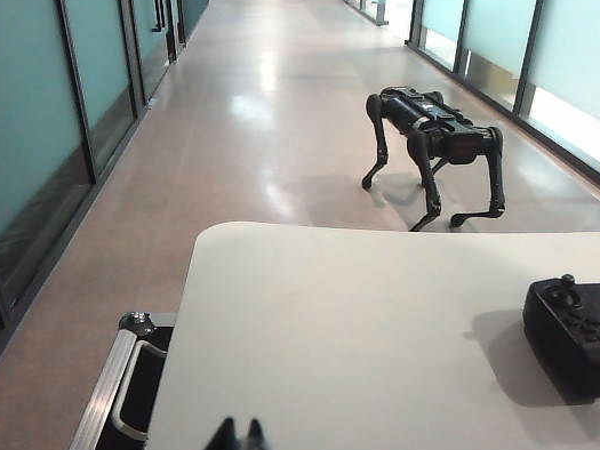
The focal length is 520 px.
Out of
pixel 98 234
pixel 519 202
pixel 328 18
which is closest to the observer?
pixel 98 234

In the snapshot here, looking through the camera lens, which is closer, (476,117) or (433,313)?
(433,313)

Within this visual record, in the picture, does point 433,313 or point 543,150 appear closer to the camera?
point 433,313

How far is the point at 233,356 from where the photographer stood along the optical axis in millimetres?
416

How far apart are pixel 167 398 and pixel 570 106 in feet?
9.50

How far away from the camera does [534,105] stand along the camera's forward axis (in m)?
3.09

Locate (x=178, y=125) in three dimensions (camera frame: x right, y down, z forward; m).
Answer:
(-0.727, -0.600, 3.106)

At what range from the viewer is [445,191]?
234.0cm

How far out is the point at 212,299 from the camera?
1.576 feet

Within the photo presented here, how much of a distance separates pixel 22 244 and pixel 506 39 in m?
3.00

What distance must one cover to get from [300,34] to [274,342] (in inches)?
211.87

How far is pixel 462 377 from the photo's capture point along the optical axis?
405mm

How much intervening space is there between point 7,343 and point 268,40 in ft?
14.39

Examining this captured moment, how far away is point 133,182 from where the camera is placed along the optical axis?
239.8 centimetres

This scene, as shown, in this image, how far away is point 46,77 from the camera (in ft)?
5.85

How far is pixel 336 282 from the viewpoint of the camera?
1.673 ft

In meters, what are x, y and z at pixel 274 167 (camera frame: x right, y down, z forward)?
(-0.125, -0.286, 2.566)
